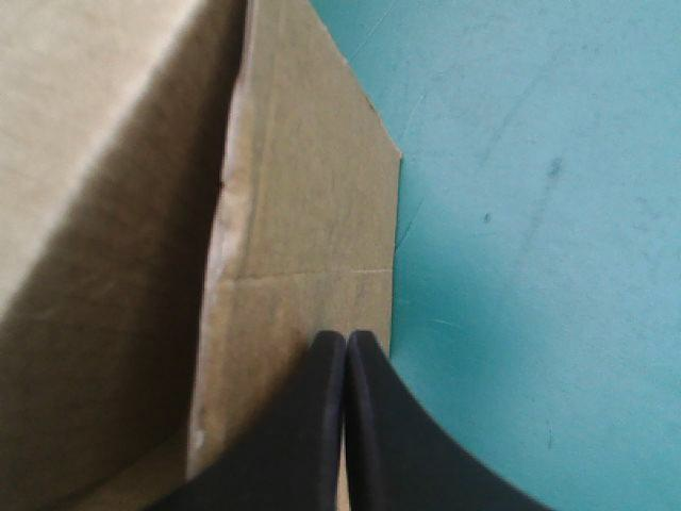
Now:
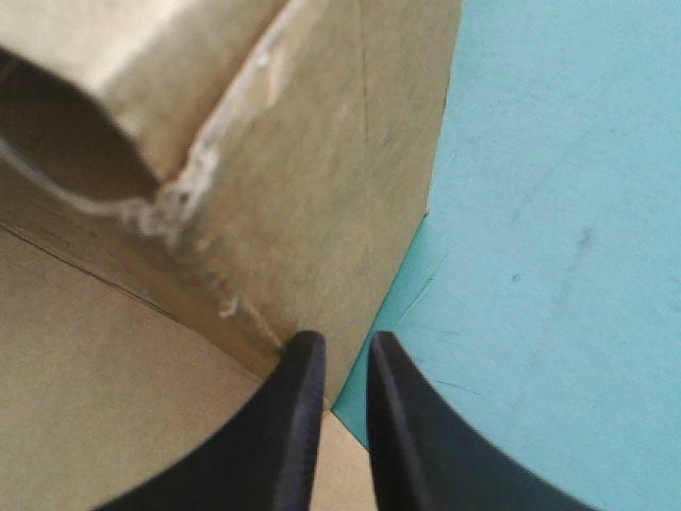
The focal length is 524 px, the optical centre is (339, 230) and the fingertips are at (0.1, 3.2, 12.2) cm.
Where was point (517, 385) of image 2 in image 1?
[492, 316]
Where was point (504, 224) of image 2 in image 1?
[475, 164]
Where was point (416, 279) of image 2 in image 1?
[396, 229]
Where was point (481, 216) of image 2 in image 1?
[453, 159]
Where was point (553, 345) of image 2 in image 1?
[524, 276]
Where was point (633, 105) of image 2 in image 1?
[607, 13]
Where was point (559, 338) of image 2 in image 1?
[529, 268]
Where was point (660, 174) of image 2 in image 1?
[632, 90]
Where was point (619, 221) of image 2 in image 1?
[589, 147]
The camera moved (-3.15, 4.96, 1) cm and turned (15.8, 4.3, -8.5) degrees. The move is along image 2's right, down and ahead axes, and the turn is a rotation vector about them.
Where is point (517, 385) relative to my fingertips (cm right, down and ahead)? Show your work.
Same point in image 1: (492, 316)
Lens distortion: small
With the camera's turn undone = (492, 316) rotated by (-15.8, -4.3, 8.5) degrees = (436, 493)
Disparity in y = 493 − 385 = 108 px
Pixels from centre = 493 − 230 = 263 px
Depth = (focal length × move down − pixels from centre × move ahead) ÷ disparity = (524 × 4.96 − 263 × 1) ÷ 108 = (2599.04 − 263) ÷ 108 = 2336.04 ÷ 108 = 21.6 cm
Right of the camera = (x − centre x) × depth ÷ focal length = (517 − 339) × 21.6 ÷ 524 = 7.3 cm
Down from the camera = (y − centre y) × depth ÷ focal length = (385 − 230) × 21.6 ÷ 524 = 6.4 cm
From the fingertips = (right, down, depth) − fingertips = (7.3, 6.4, 21.6) − (0.1, 3.2, 12.2) = (7.2, 3.2, 9.4) cm
Would closing now pinch that exact spot? no
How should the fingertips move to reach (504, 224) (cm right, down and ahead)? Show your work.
Same point in image 1: (475, 164)
Lens distortion: small
With the camera's turn undone = (475, 164) rotated by (-15.8, -4.3, 8.5) degrees = (432, 327)
Disparity in y = 327 − 224 = 103 px
Pixels from centre = 327 − 230 = 97 px
Depth = (focal length × move down − pixels from centre × move ahead) ÷ disparity = (524 × 4.96 − 97 × 1) ÷ 103 = (2599.04 − 97) ÷ 103 = 2502.04 ÷ 103 = 24.3 cm
Right of the camera = (x − centre x) × depth ÷ focal length = (504 − 339) × 24.3 ÷ 524 = 7.7 cm
Down from the camera = (y − centre y) × depth ÷ focal length = (224 − 230) × 24.3 ÷ 524 = -0.3 cm
From the fingertips = (right, down, depth) − fingertips = (7.7, -0.3, 24.3) − (0.1, 3.2, 12.2) = (7.6, -3.5, 12.1) cm
Would closing now pinch that exact spot? no
